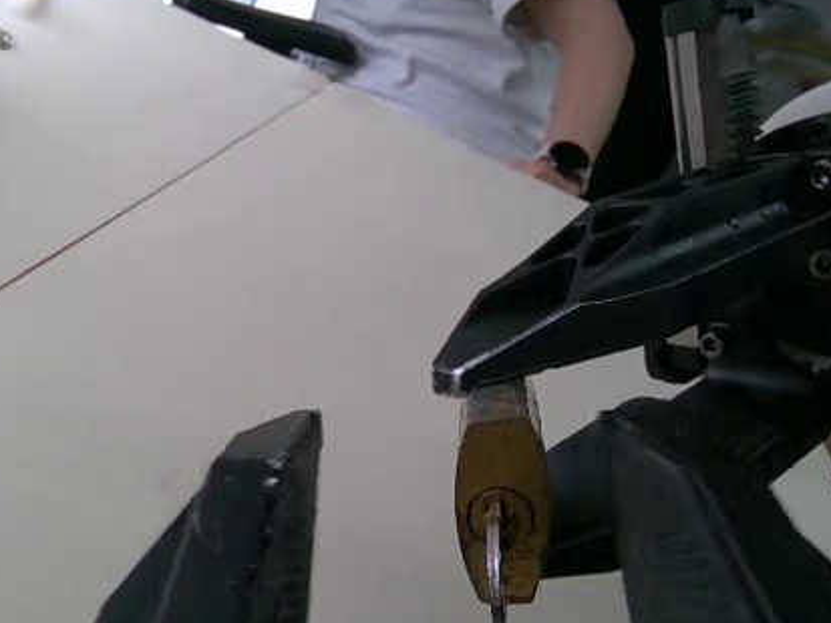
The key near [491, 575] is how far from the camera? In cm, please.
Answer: Roughly 10.7 cm.
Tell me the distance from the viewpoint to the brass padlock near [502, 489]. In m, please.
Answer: Around 0.105 m.
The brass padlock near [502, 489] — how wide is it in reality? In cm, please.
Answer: I'd estimate 1.2 cm.
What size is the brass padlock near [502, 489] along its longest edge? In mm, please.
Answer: 31 mm, roughly.
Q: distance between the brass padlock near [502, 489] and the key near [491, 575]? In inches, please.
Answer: 0.5 in
